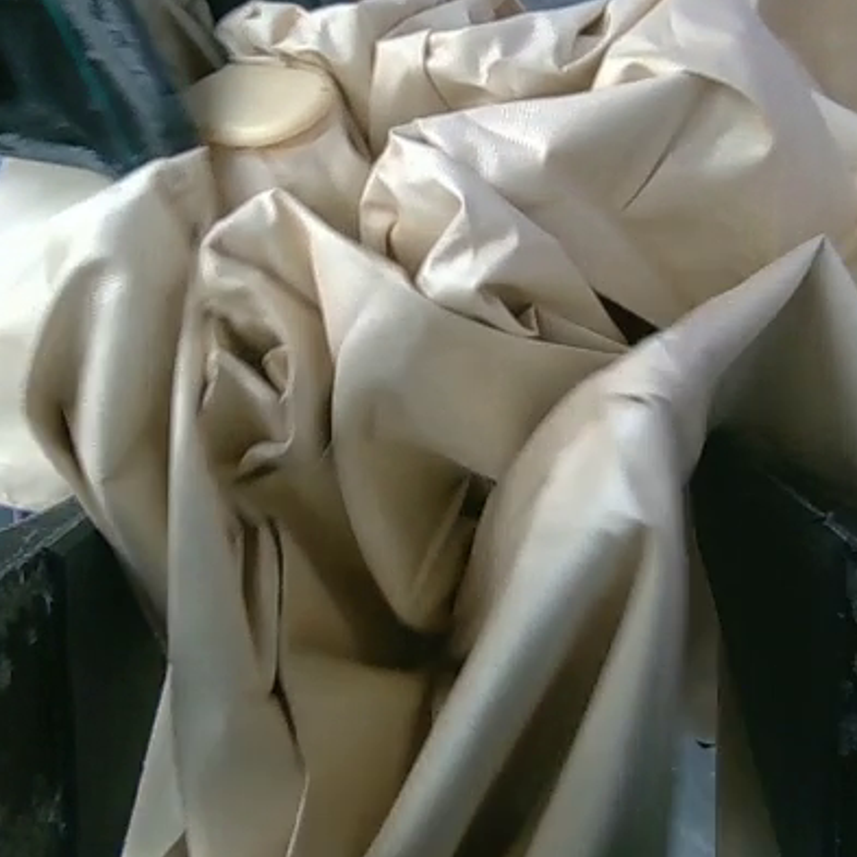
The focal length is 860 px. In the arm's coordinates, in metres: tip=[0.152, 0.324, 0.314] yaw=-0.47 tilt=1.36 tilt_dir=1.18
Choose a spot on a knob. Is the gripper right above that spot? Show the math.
Knob: at (264, 103)
Where the gripper would land: (674, 656)
Error right in the image ≈ 0.001 m
Error up in the image ≈ 0.024 m
Image right, in the arm's axes = (cos(yaw), sin(yaw)) = (cos(-0.47), sin(-0.47)) = (0.892, -0.453)
Image up, in the arm's axes = (-sin(yaw), cos(yaw)) = (0.453, 0.892)
Move = error right × image right + error up × image up = 0.001 × (0.892, -0.453) + 0.024 × (0.453, 0.892) = (0.012, 0.021) m
New position = tip + move = (0.152, 0.324) + (0.012, 0.021) = (0.164, 0.345) m
Length of the move = √(0.012² + 0.021²) = 0.024 m
Lined up (within 0.02 m)? 0.024 ≥ 0.02, so no
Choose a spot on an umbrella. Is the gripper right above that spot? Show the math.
Umbrella: at (635, 199)
Where the gripper would land: (674, 656)
Error right in the image ≈ 0.042 m, after correcting for the viewing angle (in raw pixels, the point is left of the landing spot)
Error up in the image ≈ 0.015 m
Image right, in the arm's axes = (cos(yaw), sin(yaw)) = (cos(-0.47), sin(-0.47)) = (0.892, -0.453)
Image up, in the arm's axes = (-sin(yaw), cos(yaw)) = (0.453, 0.892)
Move = error right × image right + error up × image up = 0.042 × (0.892, -0.453) + 0.015 × (0.453, 0.892) = (0.044, -0.006) m
New position = tip + move = (0.152, 0.324) + (0.044, -0.006) = (0.196, 0.318) m
Length of the move = √(0.044² + (-0.006)²) = 0.044 m
Lined up (within 0.02 m)? 0.044 ≥ 0.02, so no
